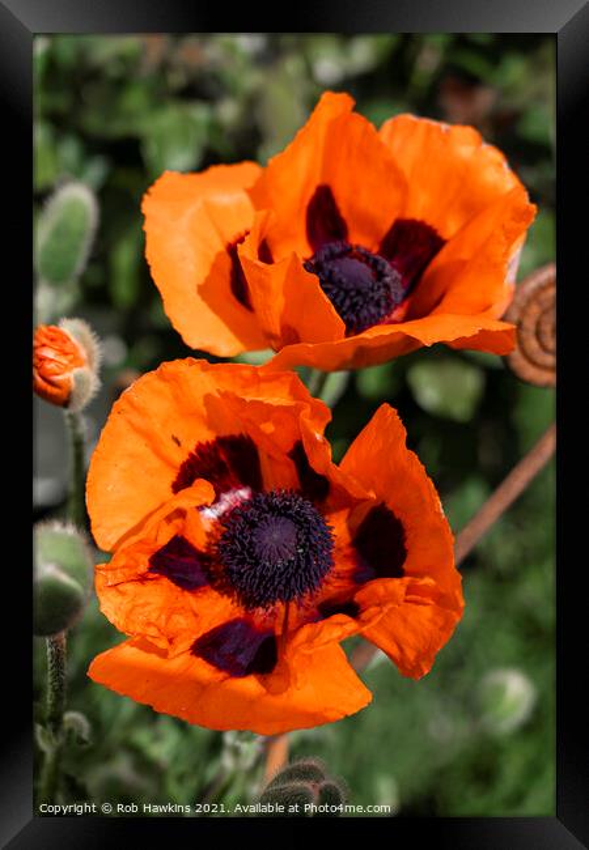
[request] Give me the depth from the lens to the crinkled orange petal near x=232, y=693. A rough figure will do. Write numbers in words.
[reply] four hundred sixty-eight millimetres
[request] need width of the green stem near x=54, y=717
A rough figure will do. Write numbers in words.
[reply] five millimetres
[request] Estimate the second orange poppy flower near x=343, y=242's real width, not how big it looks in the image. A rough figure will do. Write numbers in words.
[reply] one hundred twenty-four millimetres
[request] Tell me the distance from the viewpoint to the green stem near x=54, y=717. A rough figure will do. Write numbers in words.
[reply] five hundred twenty-four millimetres
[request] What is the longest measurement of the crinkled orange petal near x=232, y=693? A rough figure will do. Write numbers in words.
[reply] eighty-two millimetres
